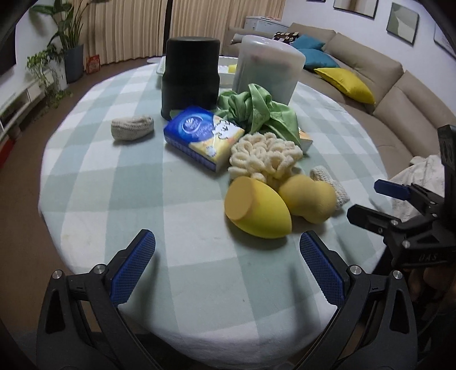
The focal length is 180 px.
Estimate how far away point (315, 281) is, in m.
0.116
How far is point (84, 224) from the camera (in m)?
0.114
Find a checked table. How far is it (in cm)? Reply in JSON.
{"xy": [120, 182], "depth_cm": 14.8}
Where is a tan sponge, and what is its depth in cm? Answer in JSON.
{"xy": [309, 198], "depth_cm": 12.8}
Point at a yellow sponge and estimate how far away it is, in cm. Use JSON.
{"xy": [256, 211], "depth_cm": 11.3}
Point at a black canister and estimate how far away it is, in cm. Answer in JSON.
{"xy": [190, 74], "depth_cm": 17.6}
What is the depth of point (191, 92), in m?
0.192
